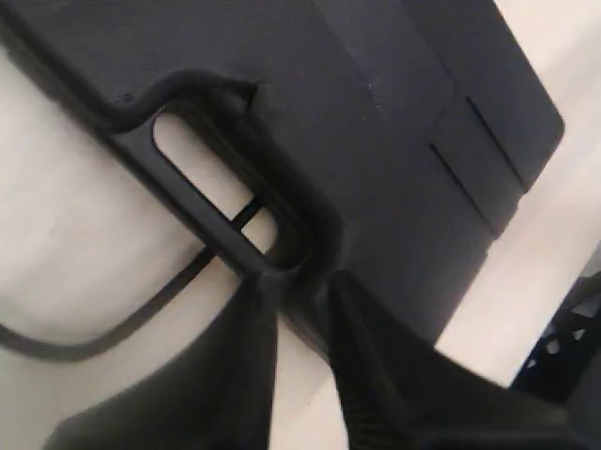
- please estimate depth for the surface at (x=558, y=134)
[cm] Round it.
- 31 cm
- Guess how far the surface at (x=225, y=93) is from the lens. [cm] Round it.
- 19 cm
- The surface at (x=23, y=74) — depth? [cm] Round it.
- 20 cm
- Looking from the camera, how much further away is the surface at (x=431, y=262) than the surface at (x=187, y=419)? [cm] Round it.
- 20 cm
